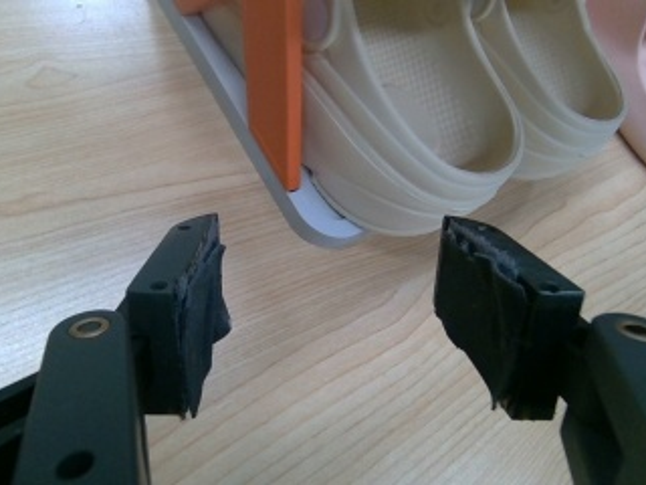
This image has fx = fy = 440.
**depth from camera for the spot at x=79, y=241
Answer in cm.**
16.3 centimetres

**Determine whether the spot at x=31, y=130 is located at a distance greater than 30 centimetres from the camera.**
no

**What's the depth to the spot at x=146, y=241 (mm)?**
174 millimetres

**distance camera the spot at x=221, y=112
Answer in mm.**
216 millimetres

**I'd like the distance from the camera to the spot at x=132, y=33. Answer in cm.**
21.2 centimetres

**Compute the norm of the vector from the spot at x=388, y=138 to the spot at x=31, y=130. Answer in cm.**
14.6 centimetres

